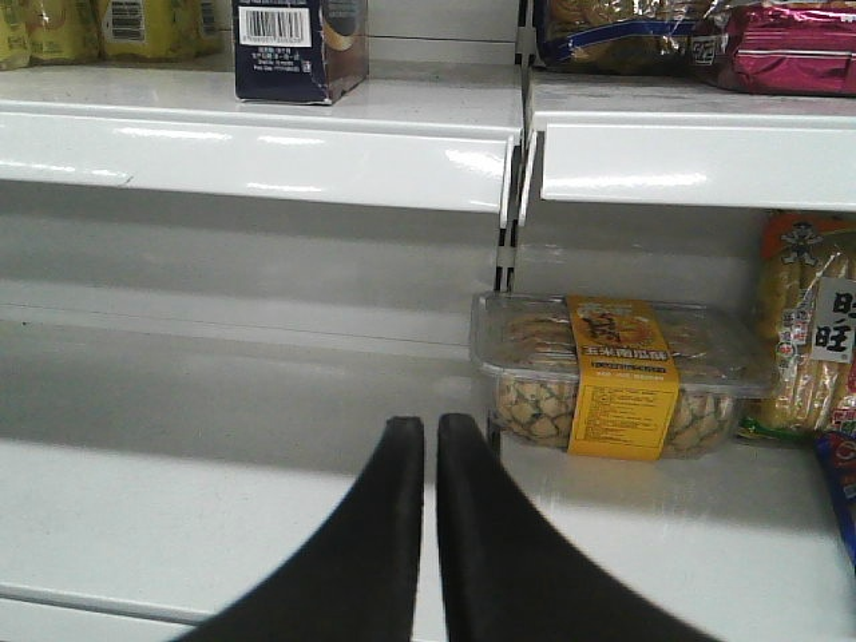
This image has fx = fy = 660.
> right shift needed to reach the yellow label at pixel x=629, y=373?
Yes.
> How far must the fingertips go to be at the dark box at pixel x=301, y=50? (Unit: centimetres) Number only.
22.4
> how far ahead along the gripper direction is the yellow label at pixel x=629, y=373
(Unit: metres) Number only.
0.341
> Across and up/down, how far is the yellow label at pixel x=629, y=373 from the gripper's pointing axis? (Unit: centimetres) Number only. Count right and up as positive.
15.7, -15.9
